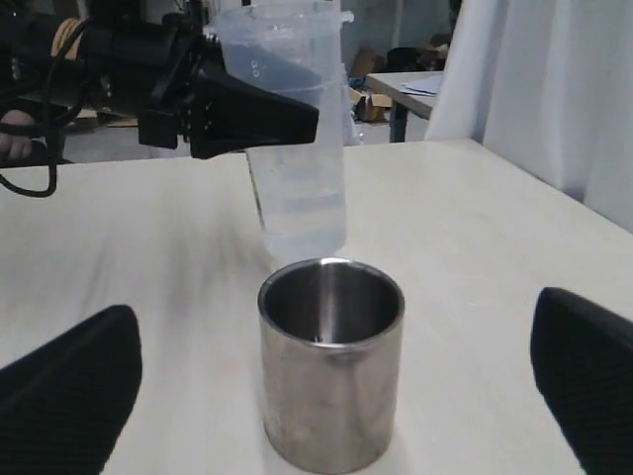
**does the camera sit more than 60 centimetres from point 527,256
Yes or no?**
No.

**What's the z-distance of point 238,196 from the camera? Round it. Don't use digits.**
Fifty-five centimetres.

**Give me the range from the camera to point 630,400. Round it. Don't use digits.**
Seven centimetres.

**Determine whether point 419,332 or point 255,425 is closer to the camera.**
Point 255,425.

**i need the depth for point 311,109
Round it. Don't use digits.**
Twenty-nine centimetres.

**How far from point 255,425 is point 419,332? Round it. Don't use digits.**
Thirteen centimetres.

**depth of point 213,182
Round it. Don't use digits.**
Fifty-eight centimetres.

